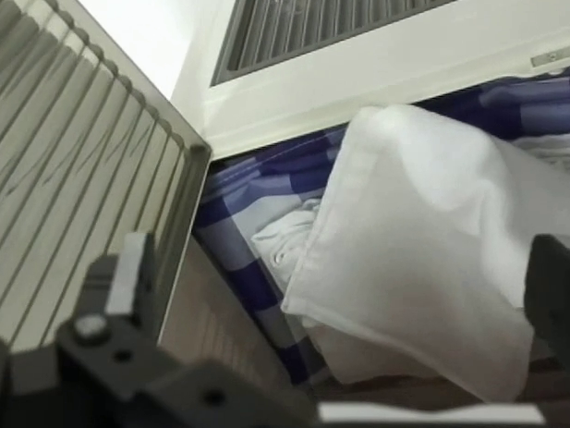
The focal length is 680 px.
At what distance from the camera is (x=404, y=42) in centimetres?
38.9

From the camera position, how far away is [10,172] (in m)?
0.282

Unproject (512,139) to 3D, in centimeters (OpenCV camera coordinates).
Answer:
(12.3, -4.1, 38.5)

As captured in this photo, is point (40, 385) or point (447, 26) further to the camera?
point (447, 26)

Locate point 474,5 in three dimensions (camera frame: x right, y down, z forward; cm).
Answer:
(10.3, -11.5, 38.1)

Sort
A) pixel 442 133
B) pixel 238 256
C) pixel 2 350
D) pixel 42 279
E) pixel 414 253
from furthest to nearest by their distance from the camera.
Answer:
pixel 238 256 > pixel 414 253 > pixel 442 133 > pixel 42 279 > pixel 2 350

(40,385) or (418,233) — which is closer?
(40,385)

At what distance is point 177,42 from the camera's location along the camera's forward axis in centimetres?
72.7

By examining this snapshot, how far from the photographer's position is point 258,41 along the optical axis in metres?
0.488

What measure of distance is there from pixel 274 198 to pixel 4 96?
18.1cm

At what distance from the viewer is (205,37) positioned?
532mm

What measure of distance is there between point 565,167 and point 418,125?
9.0 cm

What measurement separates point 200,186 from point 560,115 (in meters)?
0.197

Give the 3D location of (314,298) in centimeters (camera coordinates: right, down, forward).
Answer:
(1.7, 5.1, 42.1)

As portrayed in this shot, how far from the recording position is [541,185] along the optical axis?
34.3 centimetres

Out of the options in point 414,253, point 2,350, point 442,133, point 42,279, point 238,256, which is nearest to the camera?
point 2,350

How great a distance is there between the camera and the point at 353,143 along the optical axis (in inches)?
14.72

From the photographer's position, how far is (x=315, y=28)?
459mm

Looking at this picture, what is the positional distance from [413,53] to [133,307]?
0.290m

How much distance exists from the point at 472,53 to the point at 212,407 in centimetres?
30.0

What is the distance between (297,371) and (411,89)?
0.250m

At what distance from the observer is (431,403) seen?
480mm

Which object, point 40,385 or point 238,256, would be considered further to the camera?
point 238,256
